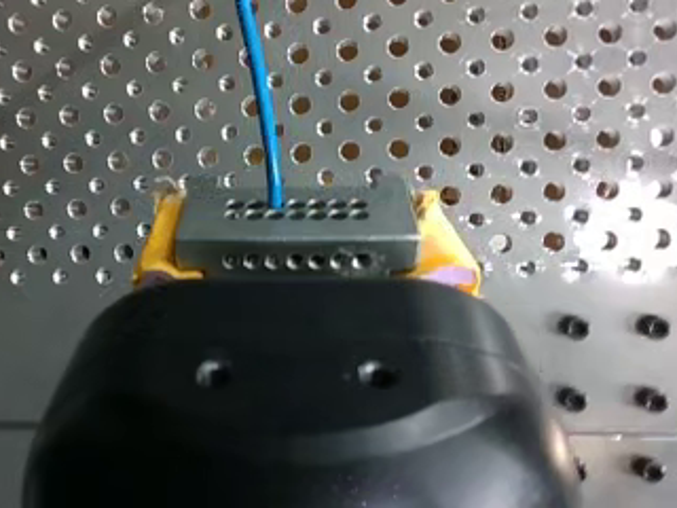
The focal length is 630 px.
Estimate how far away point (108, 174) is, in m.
0.275
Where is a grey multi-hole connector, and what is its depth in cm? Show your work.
Pixel: (341, 231)
Edges: (178, 228), (415, 226)
Span in the image = √((415 - 178)² + (228 - 226)²) = 237 px
True span ≈ 4.3 cm
Depth = focal length · true span / span in the image = 630 · 4.3 / 237 = 11.4 cm
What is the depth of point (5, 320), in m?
0.290
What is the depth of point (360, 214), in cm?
11.7
